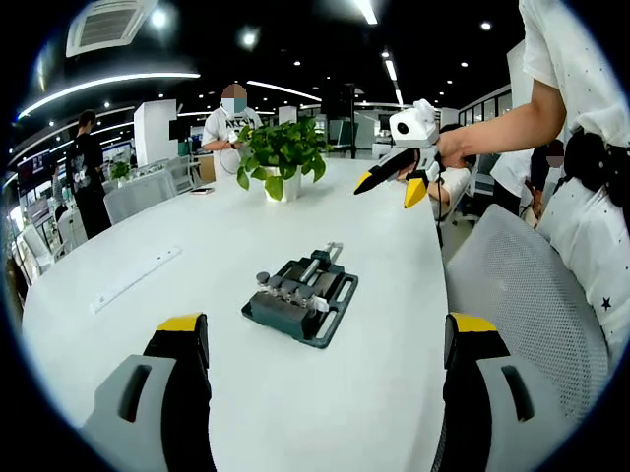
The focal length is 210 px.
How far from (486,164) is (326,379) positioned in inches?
98.34

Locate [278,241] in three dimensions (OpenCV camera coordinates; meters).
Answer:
(-0.105, 0.029, 0.494)

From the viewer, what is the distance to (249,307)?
0.952 ft

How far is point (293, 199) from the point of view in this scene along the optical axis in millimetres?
769

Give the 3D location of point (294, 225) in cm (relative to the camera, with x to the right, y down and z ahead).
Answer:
(-7.5, -1.0, 57.3)

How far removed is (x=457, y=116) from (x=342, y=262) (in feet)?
22.45

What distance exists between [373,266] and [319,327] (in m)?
0.18

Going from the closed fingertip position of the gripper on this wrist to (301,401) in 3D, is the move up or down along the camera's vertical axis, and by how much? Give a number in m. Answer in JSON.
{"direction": "down", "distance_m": 0.129}

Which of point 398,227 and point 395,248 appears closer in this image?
point 395,248

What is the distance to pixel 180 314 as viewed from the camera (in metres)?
0.27

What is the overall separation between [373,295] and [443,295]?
0.13 metres

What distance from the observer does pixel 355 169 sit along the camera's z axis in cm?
135.6

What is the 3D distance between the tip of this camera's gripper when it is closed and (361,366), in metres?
0.15

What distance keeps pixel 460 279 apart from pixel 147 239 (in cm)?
85.2

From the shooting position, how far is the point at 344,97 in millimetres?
1686

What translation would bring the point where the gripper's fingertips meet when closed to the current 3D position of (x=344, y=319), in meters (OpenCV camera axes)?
(0.029, 0.072, 0.166)

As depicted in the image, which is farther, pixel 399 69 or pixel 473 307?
pixel 399 69

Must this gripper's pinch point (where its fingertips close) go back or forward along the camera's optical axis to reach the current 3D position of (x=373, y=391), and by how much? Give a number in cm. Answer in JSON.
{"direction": "forward", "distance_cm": 5.9}

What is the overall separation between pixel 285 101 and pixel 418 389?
6.81 metres

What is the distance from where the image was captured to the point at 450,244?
1860 mm

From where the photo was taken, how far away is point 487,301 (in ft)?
0.73

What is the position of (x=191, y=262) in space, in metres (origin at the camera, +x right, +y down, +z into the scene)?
(-0.302, 0.076, 0.411)

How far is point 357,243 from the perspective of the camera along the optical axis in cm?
48.0

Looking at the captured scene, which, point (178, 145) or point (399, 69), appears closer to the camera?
point (178, 145)

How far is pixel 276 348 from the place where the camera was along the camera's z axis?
0.23 meters

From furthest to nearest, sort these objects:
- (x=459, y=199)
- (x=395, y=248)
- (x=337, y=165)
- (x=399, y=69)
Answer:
(x=399, y=69)
(x=337, y=165)
(x=459, y=199)
(x=395, y=248)

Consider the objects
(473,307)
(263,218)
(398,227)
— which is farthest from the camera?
(263,218)
